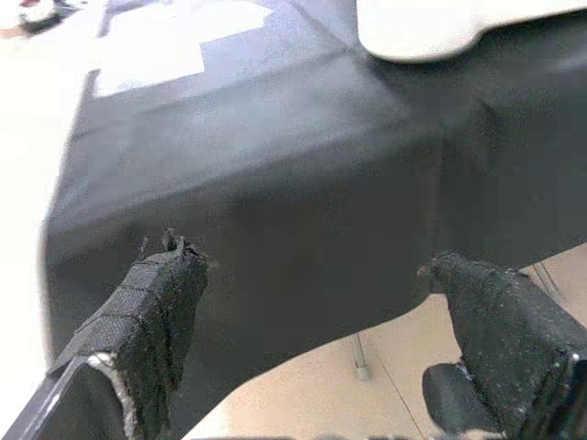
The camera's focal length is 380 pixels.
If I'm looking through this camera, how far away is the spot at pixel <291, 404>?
Approximately 76.0 cm
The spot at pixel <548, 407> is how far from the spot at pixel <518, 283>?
Approximately 2.4 cm
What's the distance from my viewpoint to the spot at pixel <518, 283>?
Approximately 7.8 cm
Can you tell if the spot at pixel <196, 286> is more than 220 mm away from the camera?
No
